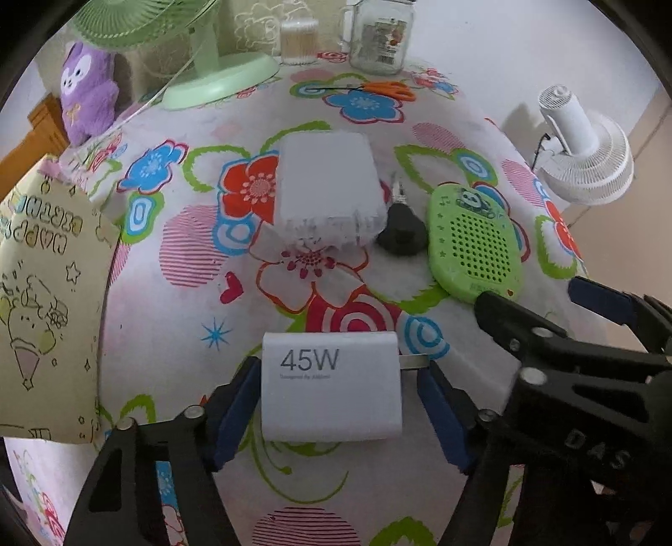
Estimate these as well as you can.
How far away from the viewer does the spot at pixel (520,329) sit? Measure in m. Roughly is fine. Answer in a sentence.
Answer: In this image, the depth of the spot at pixel (520,329) is roughly 0.08 m.
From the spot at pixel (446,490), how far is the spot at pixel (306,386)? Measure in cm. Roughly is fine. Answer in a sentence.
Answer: The vector from the spot at pixel (446,490) to the spot at pixel (306,386) has a length of 10 cm.
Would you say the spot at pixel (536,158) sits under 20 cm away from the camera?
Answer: no
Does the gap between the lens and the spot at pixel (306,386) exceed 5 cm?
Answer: yes
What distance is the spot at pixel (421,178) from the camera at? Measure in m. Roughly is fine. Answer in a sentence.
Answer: The camera is separated from the spot at pixel (421,178) by 0.17 m.
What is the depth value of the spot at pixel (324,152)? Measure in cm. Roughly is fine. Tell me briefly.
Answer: The depth of the spot at pixel (324,152) is 14 cm.
